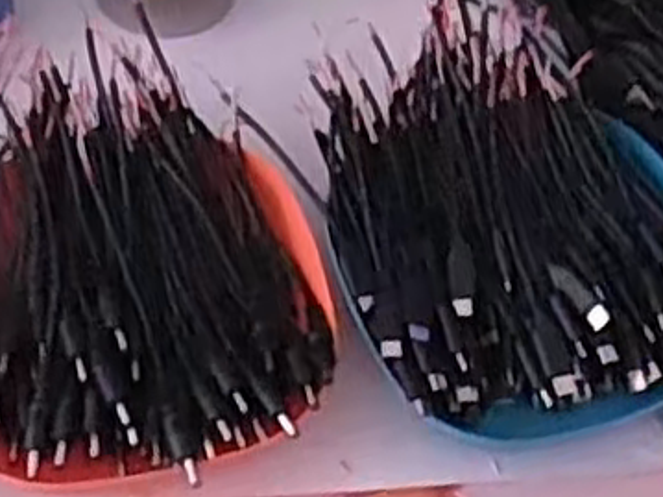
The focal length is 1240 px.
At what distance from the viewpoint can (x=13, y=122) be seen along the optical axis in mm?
456

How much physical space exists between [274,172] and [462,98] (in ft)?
0.257

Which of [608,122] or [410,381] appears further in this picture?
[608,122]

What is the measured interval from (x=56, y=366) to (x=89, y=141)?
9.1cm

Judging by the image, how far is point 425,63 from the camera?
0.488 meters

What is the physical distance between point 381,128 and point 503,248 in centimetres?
6.8

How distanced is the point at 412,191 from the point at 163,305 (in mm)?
101

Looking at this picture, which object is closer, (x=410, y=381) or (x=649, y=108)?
(x=410, y=381)

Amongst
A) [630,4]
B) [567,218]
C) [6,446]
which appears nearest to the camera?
[6,446]

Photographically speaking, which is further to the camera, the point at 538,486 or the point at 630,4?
the point at 630,4

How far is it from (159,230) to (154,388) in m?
0.065

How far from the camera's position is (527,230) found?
456mm

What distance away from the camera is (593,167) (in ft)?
1.560

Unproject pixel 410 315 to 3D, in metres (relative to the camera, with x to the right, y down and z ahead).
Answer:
(0.027, 0.023, 0.427)

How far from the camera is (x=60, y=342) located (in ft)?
1.355

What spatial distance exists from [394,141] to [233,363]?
0.112m

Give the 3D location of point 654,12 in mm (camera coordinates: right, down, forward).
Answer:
(137, -100, 531)

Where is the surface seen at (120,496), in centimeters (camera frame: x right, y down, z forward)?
(-7.0, 8.2, 41.2)

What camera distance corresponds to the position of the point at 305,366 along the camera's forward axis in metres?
0.415

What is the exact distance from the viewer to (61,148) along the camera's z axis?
1.480ft

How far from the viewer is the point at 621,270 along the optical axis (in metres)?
0.451

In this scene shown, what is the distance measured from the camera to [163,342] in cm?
41.7

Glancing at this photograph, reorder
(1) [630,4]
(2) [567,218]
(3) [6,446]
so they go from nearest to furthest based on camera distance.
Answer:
(3) [6,446] < (2) [567,218] < (1) [630,4]
